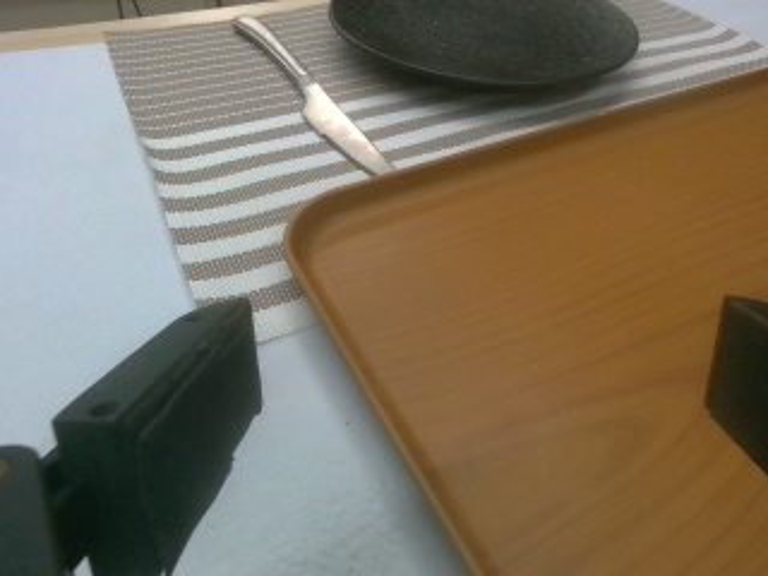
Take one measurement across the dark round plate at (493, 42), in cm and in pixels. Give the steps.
Real span ~ 18.1 cm
Edge pixels: (356, 43), (637, 43)
Span in pixels = 637 - 356 = 281 px
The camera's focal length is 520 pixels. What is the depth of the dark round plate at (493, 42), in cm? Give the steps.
Distance = focal length * real span / span in pixels = 520 * 18.1 / 281 = 33.5 cm
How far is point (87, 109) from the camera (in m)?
0.28
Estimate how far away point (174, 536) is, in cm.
6.6
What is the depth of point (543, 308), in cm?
20.0
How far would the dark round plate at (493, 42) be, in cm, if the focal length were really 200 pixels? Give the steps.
Distance = focal length * real span / span in pixels = 200 * 18.1 / 281 = 12.9 cm
